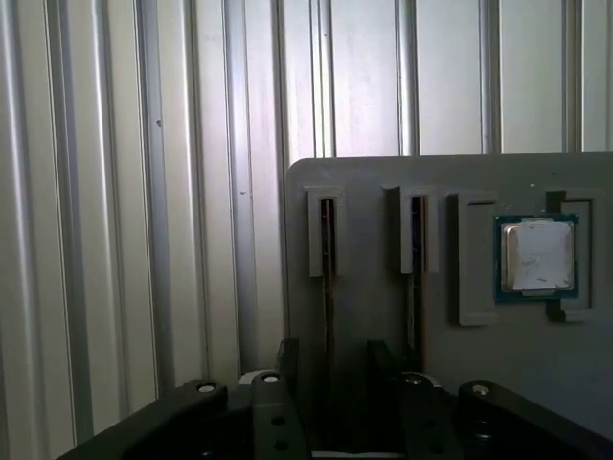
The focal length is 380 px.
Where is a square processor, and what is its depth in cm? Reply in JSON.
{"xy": [534, 261], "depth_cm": 15.9}
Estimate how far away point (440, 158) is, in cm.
16.8
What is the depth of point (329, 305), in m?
0.17
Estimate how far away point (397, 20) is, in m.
0.17
